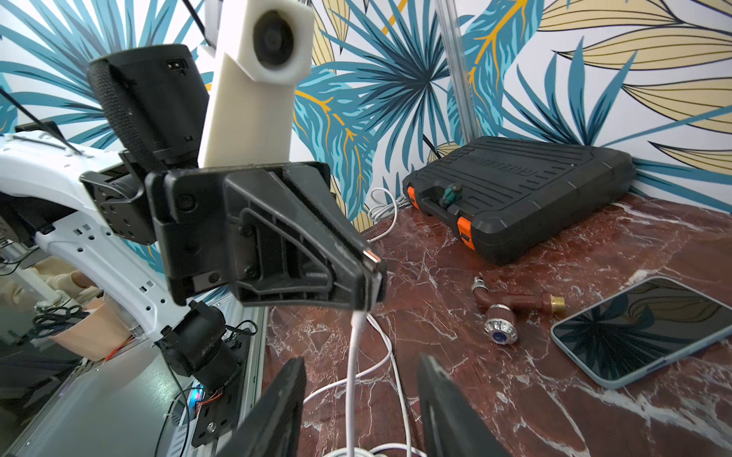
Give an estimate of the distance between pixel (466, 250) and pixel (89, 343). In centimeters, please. Somewhere around 99.5 cm.
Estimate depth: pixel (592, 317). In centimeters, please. Roughly 30.4 cm.
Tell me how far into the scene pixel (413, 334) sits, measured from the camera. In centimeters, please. It's 39.4 cm away.
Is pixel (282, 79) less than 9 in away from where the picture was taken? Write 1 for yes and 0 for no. 1
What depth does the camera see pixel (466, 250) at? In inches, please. It's 19.4 in away.
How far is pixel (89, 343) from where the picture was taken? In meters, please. I'd say 0.698 m.
